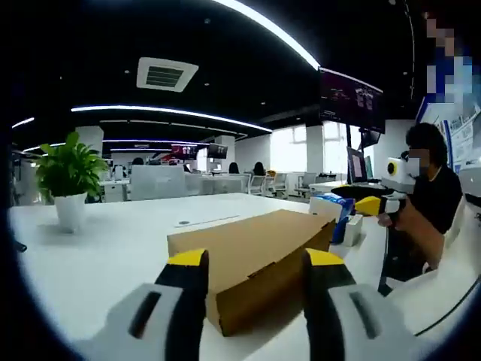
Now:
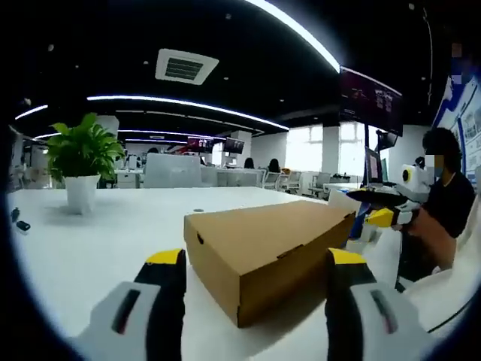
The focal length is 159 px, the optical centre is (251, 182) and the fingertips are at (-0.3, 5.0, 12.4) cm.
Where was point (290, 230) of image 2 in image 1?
[272, 241]
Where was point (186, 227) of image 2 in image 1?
[169, 247]
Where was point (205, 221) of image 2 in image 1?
[187, 240]
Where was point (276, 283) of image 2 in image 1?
[258, 292]
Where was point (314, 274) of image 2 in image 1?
[295, 279]
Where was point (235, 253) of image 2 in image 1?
[217, 269]
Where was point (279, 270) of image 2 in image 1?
[254, 284]
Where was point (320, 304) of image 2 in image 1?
[302, 307]
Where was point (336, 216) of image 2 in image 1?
[315, 226]
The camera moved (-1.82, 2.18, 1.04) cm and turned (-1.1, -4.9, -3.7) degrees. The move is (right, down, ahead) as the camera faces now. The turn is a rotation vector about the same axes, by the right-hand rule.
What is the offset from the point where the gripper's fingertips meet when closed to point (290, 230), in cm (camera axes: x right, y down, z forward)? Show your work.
In image 1: (272, 241)
Lens distortion: too large to triangulate
Estimated depth ≈ 19.7 cm
Right of the camera ≈ 5.1 cm
Down from the camera ≈ 6.3 cm
Offset = (right, down, depth) - fingertips = (5.1, 6.3, 19.7) - (-0.3, 5.0, 12.4) = (5.4, 1.3, 7.3) cm
Would the fingertips close on that exact spot? no
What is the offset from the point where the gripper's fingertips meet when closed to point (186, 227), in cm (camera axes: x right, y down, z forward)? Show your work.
In image 1: (169, 247)
Lens distortion: too large to triangulate
Estimated depth ≈ 22.2 cm
Right of the camera ≈ -10.1 cm
Down from the camera ≈ 6.9 cm
Offset = (right, down, depth) - fingertips = (-10.1, 6.9, 22.2) - (-0.3, 5.0, 12.4) = (-9.8, 1.9, 9.8) cm
Would the fingertips close on that exact spot? no
